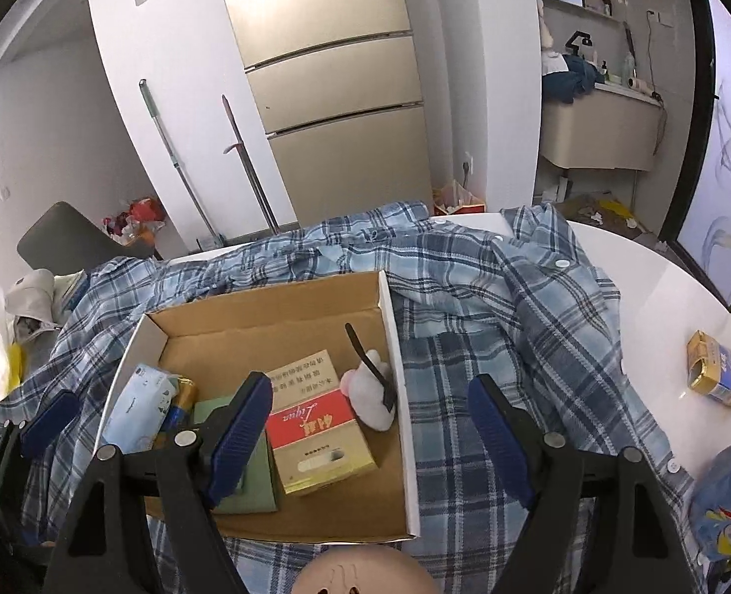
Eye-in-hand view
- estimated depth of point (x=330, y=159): 0.953 m
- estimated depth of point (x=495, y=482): 0.147 m
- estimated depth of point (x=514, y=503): 0.134 m
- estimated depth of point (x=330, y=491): 0.160 m
